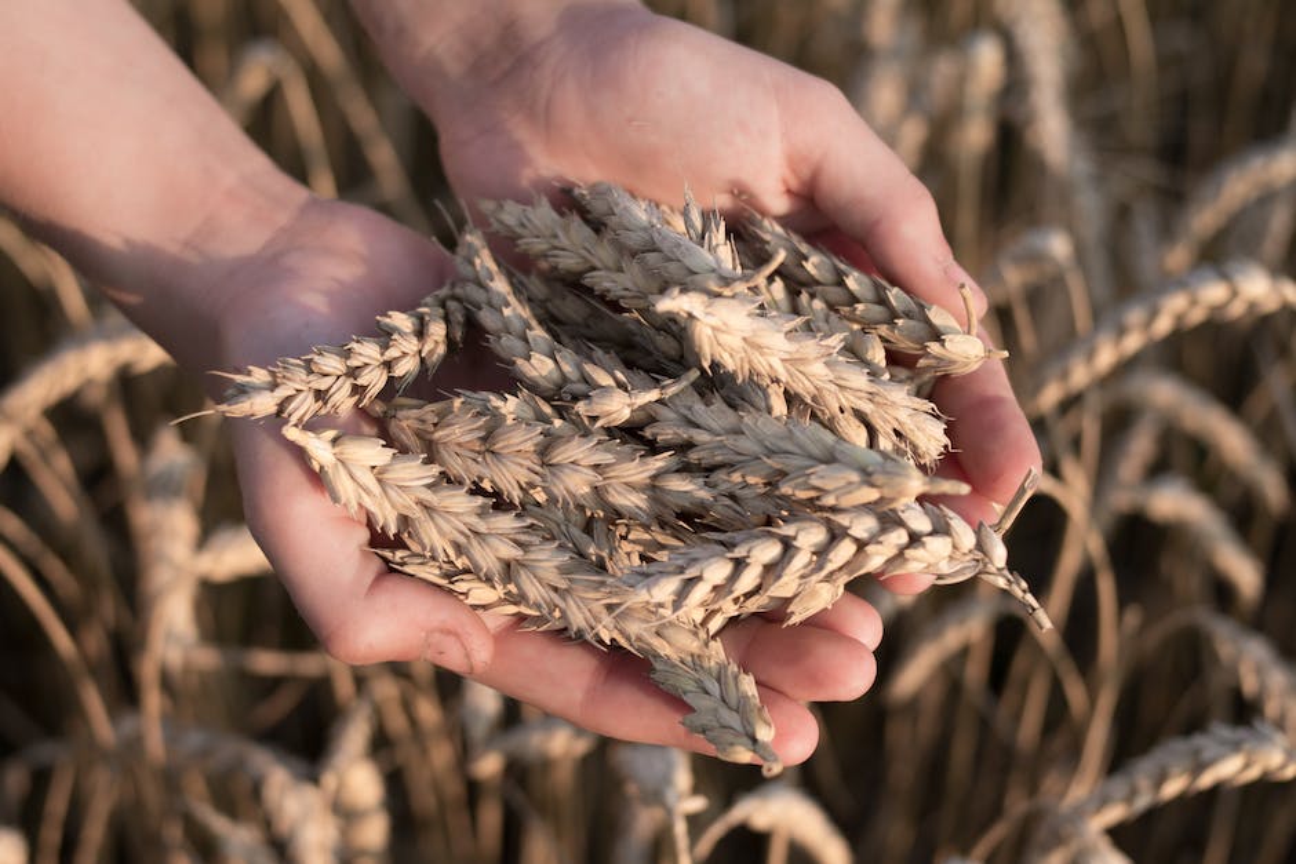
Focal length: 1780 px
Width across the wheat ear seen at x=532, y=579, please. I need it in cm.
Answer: 1.6 centimetres
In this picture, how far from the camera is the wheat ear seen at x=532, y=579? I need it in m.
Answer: 0.356 metres
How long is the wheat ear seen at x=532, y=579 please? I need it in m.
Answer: 0.115 metres
